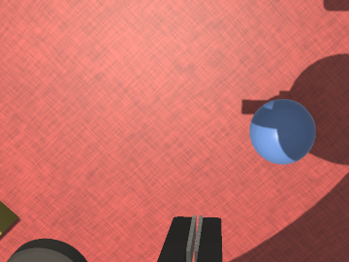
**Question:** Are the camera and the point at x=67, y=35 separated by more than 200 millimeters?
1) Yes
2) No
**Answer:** 1

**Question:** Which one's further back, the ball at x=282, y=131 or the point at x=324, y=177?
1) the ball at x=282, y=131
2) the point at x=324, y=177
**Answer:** 2

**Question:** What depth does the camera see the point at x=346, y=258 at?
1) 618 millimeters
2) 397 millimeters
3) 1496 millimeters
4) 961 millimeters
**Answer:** 2

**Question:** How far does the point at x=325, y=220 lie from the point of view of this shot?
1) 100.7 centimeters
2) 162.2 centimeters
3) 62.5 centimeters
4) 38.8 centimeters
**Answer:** 4

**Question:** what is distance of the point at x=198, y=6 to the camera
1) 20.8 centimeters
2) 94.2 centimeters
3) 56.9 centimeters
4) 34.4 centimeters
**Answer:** 4

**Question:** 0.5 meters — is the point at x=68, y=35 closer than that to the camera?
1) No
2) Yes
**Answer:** 2

